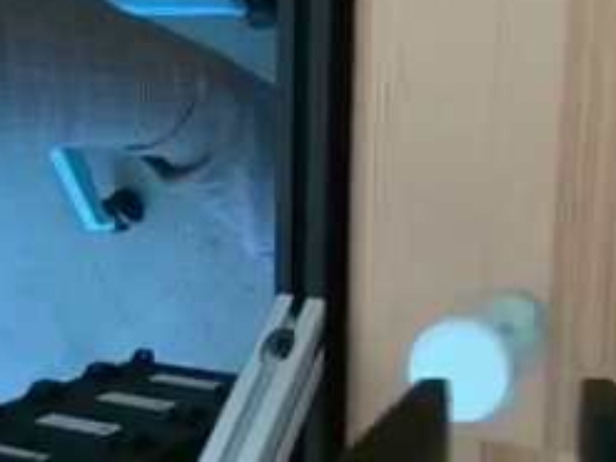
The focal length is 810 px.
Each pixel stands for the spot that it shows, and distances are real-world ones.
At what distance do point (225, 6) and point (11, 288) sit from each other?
601 millimetres

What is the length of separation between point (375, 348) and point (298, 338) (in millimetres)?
27

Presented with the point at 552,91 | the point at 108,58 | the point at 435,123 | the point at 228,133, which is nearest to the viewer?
the point at 552,91

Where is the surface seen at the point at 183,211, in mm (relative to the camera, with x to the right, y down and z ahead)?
(-177, -28, 1257)

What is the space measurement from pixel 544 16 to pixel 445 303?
9.8 centimetres

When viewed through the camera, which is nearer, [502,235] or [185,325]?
[502,235]

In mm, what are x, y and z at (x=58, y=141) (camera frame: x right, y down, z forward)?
(-221, -81, 792)

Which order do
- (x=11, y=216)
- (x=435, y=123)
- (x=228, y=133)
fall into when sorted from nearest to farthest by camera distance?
1. (x=435, y=123)
2. (x=228, y=133)
3. (x=11, y=216)

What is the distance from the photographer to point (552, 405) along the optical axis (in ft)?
0.84

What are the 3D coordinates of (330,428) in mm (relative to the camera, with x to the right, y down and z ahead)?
(9, 71, 294)

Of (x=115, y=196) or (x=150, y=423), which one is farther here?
(x=115, y=196)

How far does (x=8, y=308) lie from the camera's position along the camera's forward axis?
1460 mm

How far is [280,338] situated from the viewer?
28.6 cm

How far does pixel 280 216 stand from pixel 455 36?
8.8 cm

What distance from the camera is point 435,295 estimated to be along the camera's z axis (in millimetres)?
272

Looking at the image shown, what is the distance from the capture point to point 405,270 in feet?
0.91

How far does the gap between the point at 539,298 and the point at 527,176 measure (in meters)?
0.04

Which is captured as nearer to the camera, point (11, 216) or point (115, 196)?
point (115, 196)

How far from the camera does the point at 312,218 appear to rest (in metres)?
0.29

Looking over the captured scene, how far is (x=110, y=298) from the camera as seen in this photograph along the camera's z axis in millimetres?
1346

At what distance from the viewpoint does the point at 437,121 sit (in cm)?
26.6

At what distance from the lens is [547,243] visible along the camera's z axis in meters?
0.25

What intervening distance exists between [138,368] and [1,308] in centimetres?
102.3
